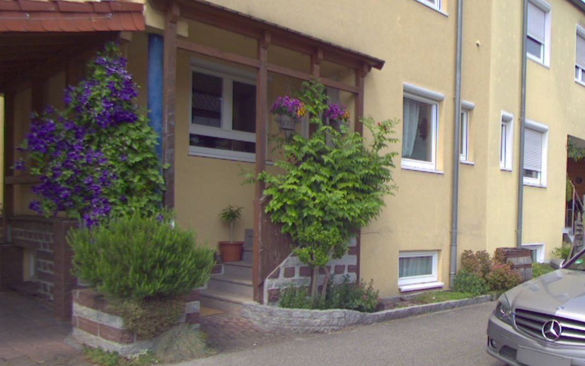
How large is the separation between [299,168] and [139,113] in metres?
2.05

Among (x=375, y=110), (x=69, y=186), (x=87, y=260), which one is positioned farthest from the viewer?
(x=375, y=110)

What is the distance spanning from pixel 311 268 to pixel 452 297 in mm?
2504

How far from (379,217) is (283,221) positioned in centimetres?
207

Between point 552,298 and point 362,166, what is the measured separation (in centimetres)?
357

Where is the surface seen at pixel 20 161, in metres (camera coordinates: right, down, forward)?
(-2.51, -0.17, 5.64)

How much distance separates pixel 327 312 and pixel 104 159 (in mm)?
2897

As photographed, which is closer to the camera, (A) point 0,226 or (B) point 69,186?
(B) point 69,186

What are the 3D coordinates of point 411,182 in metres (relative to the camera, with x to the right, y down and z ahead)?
(2.00, -0.02, 9.07)

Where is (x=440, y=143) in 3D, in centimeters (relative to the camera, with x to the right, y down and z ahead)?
(267, -69, 970)

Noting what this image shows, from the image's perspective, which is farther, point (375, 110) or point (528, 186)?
point (528, 186)

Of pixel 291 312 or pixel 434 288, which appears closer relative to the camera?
pixel 291 312

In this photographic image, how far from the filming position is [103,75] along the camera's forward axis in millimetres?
5933

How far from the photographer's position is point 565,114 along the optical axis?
511 inches

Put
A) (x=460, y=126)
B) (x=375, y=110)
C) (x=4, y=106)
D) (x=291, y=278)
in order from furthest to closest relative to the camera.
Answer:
(x=460, y=126)
(x=4, y=106)
(x=375, y=110)
(x=291, y=278)

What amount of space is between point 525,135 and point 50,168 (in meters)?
9.75

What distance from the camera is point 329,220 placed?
7073mm

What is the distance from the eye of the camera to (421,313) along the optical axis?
7.56 m

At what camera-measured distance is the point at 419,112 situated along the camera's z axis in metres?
10.4

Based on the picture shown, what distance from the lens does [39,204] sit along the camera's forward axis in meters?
5.95

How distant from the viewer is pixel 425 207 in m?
9.28

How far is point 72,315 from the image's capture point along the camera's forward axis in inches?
238

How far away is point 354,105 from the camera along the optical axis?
819cm
